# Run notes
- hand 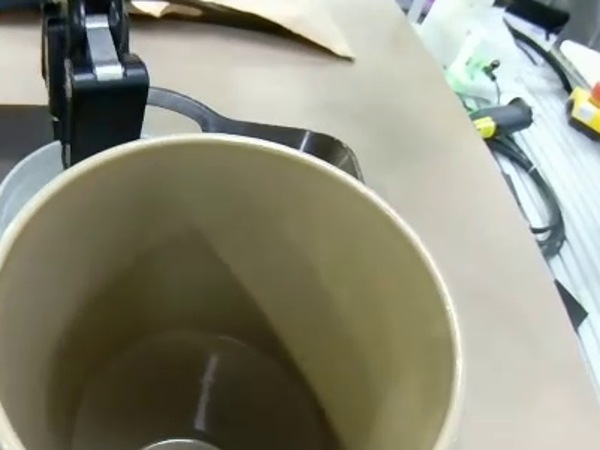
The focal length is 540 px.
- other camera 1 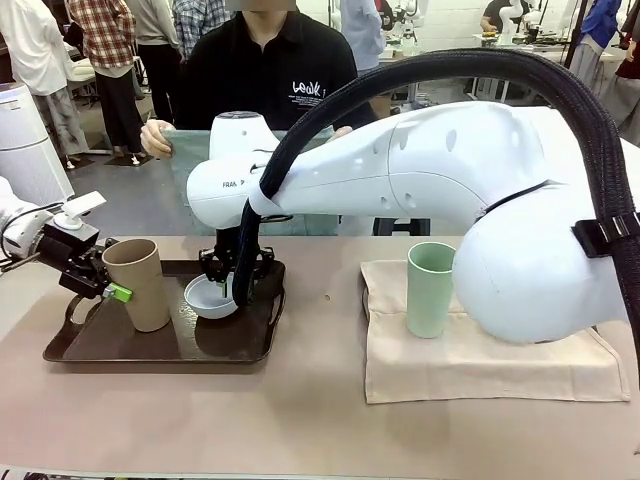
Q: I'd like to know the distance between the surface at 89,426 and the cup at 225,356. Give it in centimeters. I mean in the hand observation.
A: 4.9
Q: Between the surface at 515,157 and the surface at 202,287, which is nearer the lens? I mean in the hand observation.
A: surface at 202,287
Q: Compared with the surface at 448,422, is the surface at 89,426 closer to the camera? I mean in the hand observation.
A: No
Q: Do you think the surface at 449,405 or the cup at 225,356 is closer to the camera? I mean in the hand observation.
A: surface at 449,405
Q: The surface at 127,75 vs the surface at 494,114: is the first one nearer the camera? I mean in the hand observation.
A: Yes
